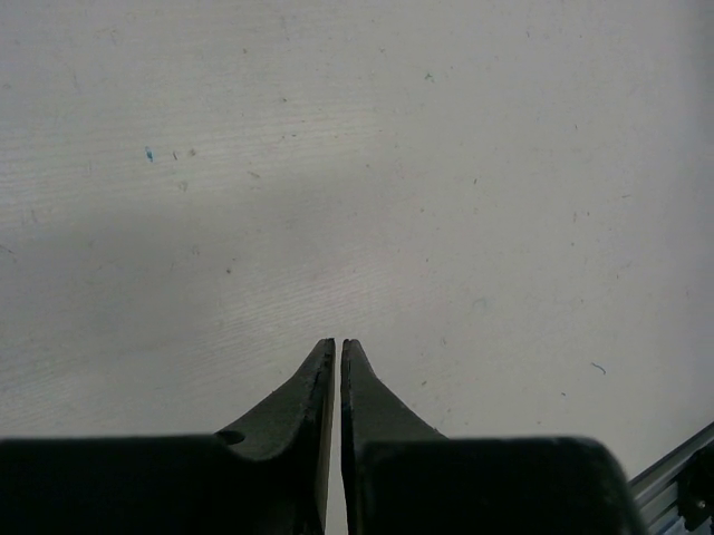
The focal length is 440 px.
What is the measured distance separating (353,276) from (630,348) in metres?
0.287

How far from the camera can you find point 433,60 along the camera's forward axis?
25.2 cm

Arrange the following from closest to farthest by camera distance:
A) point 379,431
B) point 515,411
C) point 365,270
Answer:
point 379,431 < point 365,270 < point 515,411

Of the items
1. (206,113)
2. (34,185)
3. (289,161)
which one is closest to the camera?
(34,185)

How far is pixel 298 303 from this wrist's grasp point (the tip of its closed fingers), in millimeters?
91

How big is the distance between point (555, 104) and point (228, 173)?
0.752 feet

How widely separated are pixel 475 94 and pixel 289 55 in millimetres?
120

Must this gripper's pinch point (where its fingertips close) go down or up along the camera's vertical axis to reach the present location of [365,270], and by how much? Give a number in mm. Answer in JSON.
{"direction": "up", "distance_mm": 25}

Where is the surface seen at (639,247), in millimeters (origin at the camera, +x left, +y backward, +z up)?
(-236, -369, 20)

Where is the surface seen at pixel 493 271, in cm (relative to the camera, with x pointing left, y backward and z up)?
(-8.8, -29.6, 0.0)

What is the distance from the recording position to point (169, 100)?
19.3 cm

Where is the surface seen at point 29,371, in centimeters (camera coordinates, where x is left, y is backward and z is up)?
(14.3, -18.4, -4.3)

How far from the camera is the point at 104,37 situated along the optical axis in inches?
7.05

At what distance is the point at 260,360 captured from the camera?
0.229m

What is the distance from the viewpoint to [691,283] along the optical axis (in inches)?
16.34

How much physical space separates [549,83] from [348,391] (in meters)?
0.285

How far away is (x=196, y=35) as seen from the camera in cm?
19.5

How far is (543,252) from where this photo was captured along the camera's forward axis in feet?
1.037

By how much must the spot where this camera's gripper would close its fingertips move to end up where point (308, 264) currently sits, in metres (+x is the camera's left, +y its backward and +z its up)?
(0.022, -0.086, 0.028)

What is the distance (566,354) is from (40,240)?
348 millimetres

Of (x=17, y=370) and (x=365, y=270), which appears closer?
(x=17, y=370)

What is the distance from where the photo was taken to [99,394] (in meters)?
0.197

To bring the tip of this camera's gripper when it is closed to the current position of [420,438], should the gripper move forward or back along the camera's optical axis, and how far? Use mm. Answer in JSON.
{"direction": "back", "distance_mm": 78}

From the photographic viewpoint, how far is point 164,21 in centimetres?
18.8

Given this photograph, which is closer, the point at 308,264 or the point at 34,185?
the point at 34,185

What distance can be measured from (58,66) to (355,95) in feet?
0.437

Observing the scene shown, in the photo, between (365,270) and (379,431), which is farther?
(365,270)
